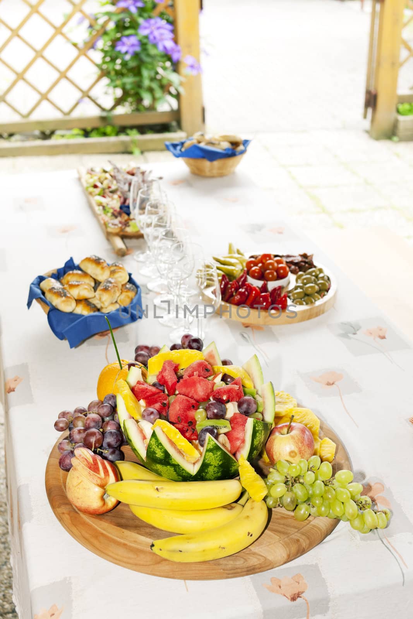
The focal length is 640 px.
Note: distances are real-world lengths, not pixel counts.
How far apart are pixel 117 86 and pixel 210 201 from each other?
2.79 m

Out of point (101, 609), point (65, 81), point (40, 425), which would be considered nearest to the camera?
point (101, 609)

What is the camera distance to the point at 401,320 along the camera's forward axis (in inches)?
81.9

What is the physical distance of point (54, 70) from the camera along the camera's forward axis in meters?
7.07

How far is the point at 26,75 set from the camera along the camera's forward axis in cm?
695

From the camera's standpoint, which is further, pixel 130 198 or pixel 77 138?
pixel 77 138

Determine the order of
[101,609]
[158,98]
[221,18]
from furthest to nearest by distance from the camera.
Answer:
[221,18] → [158,98] → [101,609]

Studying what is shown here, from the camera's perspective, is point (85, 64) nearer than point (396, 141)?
No

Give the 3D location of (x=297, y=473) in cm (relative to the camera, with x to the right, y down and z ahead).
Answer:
(14, 26, 100)

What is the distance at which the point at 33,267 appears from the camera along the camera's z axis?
1.94m

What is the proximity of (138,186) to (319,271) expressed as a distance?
0.67 meters

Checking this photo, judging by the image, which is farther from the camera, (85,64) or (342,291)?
(85,64)

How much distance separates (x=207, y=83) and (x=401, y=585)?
643 cm

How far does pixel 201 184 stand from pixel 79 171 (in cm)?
51

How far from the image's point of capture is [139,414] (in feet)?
3.58

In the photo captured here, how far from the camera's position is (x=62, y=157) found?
490cm

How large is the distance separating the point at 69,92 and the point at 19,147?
6.08 ft

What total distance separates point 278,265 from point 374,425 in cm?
60

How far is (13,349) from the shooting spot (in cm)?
156

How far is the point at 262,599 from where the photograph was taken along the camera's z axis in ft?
3.03

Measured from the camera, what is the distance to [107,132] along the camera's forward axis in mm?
5086

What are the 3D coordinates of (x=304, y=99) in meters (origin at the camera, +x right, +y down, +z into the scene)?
(0.93, -2.00, 6.13)

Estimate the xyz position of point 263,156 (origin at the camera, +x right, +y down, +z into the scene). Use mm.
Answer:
(433, -1162, 4898)
